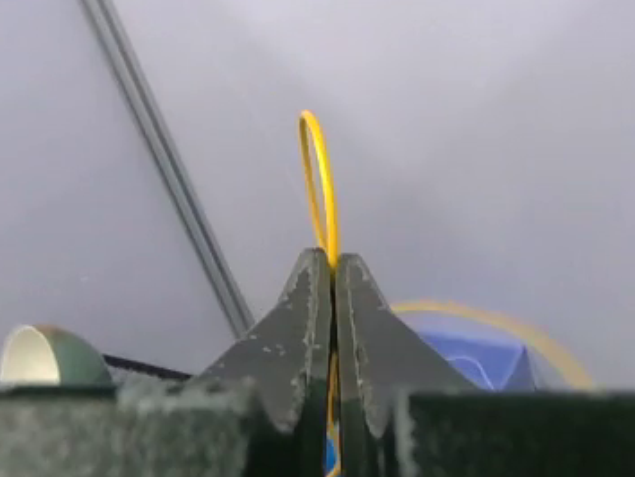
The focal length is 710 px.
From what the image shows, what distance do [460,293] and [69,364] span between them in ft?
1.533

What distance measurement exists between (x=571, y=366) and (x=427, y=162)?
1.039 ft

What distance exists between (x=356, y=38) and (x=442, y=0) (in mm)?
115

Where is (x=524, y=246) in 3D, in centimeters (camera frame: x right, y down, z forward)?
(23.5, 0.8, 79.2)

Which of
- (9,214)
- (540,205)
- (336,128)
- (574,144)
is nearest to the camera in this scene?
(574,144)

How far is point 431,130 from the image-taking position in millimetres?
760

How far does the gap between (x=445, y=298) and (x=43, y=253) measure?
20.71 inches

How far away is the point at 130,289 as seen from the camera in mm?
1038

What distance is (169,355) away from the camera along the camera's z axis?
3.630 ft

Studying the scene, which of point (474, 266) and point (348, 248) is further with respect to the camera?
point (348, 248)

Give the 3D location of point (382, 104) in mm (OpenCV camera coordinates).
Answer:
(73, -150, 774)

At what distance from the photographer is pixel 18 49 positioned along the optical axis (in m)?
0.875

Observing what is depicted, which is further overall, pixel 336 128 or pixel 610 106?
pixel 336 128

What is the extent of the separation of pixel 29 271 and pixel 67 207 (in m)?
0.096

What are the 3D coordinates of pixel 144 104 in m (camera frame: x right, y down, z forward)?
(-0.246, -0.192, 0.998)

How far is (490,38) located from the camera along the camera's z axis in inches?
25.79

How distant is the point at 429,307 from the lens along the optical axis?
3.097ft

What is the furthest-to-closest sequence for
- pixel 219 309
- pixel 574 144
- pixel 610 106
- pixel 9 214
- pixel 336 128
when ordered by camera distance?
pixel 219 309
pixel 9 214
pixel 336 128
pixel 574 144
pixel 610 106

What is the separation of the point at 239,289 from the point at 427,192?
1.515 feet

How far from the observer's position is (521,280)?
0.828 metres

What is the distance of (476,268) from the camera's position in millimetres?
854

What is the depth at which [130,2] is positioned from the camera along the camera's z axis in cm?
89.9

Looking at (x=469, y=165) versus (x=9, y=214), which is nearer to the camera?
(x=469, y=165)
